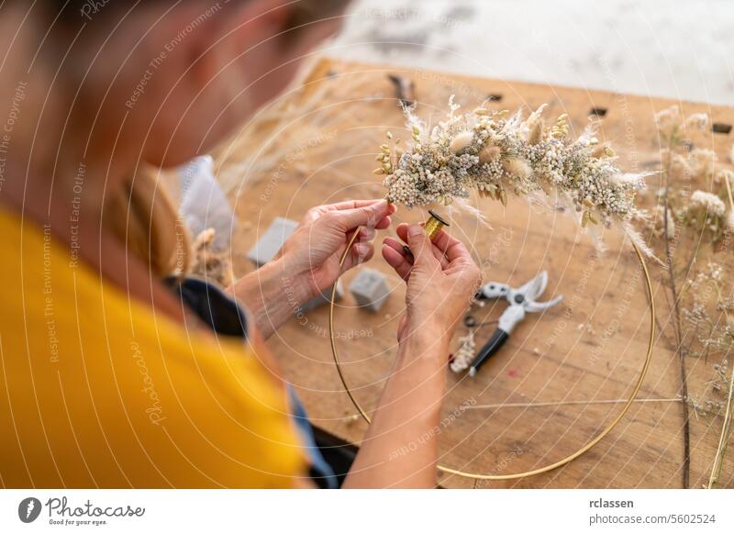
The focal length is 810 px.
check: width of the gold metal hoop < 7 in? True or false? false
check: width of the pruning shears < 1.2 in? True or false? false
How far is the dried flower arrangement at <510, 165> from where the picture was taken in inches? 29
